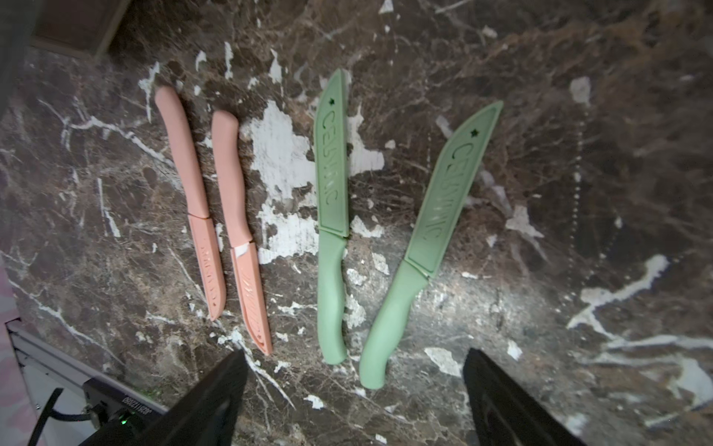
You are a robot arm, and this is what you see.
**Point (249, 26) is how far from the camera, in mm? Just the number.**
153

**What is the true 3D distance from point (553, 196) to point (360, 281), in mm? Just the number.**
112

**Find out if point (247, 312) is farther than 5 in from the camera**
yes

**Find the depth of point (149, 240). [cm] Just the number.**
23.0

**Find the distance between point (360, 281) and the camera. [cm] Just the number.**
16.3

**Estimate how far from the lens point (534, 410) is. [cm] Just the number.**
6.6

